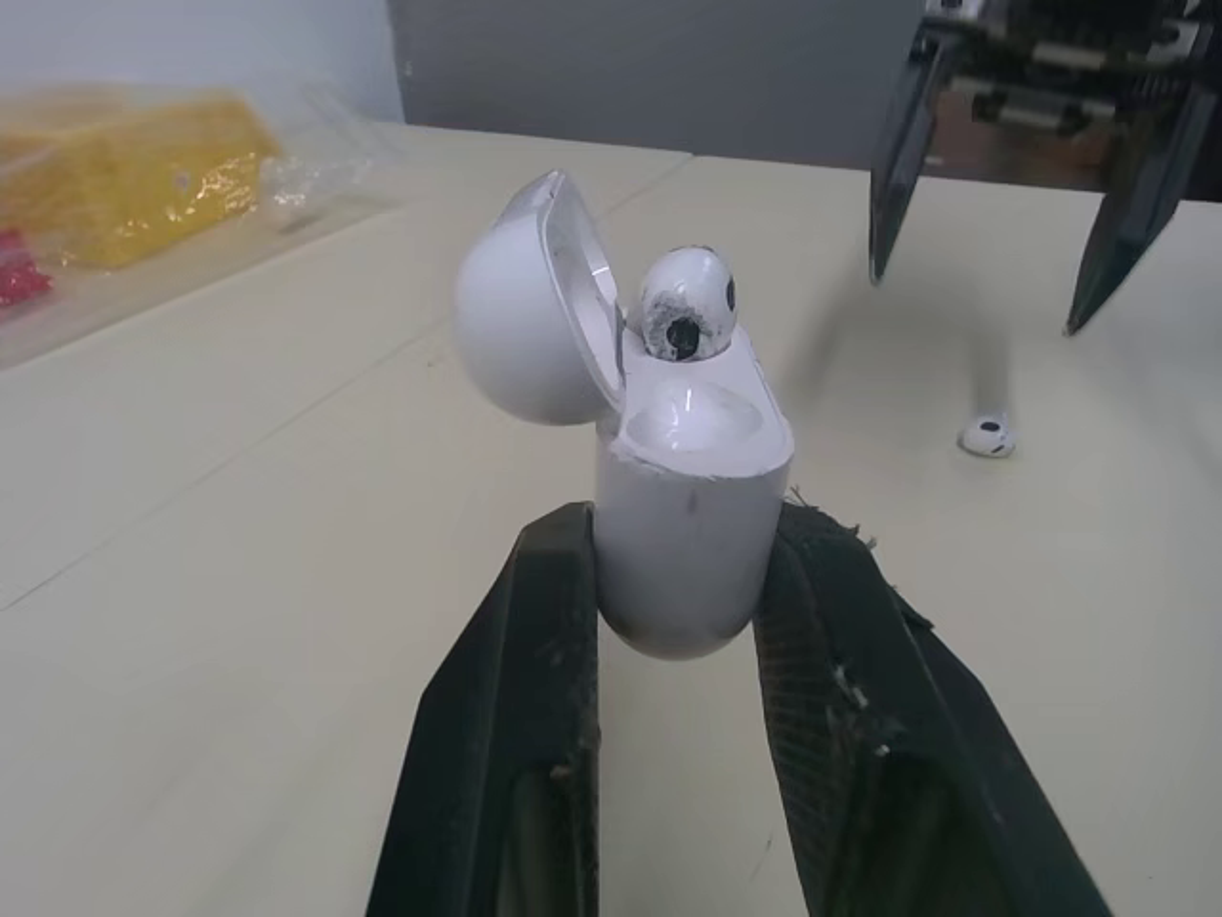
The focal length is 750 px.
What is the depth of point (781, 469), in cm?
7.4
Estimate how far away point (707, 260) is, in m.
0.08
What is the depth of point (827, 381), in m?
0.31
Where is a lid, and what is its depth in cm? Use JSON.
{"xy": [537, 314], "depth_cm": 6.9}
